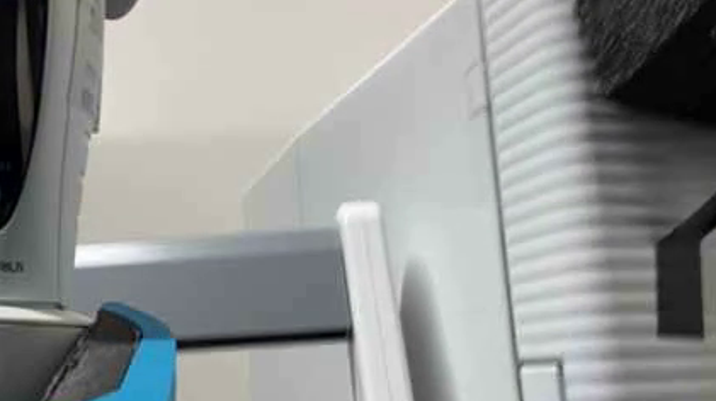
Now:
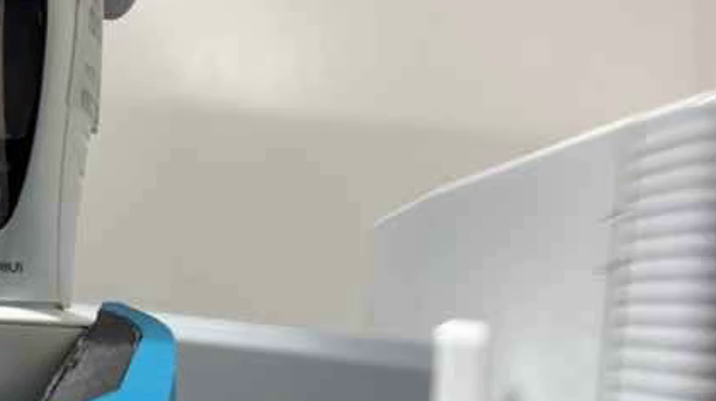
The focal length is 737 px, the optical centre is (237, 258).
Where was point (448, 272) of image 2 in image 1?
[328, 195]
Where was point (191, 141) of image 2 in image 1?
hidden
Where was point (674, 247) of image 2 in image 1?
[533, 63]
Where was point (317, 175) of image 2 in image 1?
[175, 185]
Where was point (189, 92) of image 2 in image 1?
hidden
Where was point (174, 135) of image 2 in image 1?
hidden
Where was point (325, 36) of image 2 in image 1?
[160, 53]
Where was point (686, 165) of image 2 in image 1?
out of view
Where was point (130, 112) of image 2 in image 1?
out of view
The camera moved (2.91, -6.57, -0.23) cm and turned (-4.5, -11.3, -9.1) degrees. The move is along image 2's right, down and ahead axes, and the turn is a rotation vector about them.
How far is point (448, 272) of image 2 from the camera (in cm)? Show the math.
Match in image 1: (328, 195)
Lens distortion: small
Corrected for the turn = (328, 195) rotated by (4.5, 11.3, 9.1) degrees = (497, 160)
Shift in y = 160 - 272 = -112 px
Pixels from centre = 160 - 258 = -98 px
Depth = (focal length * move down - pixels from centre * move ahead) / shift = (737 * (-6.57) - (-98) * (-0.23)) / (-112) = (-4842.09 - 22.54) / (-112) = -4864.63 / (-112) = 43.4 cm
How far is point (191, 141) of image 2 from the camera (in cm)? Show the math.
Match in image 1: hidden, so can't triangulate
Depth by eye: about 106.1 cm
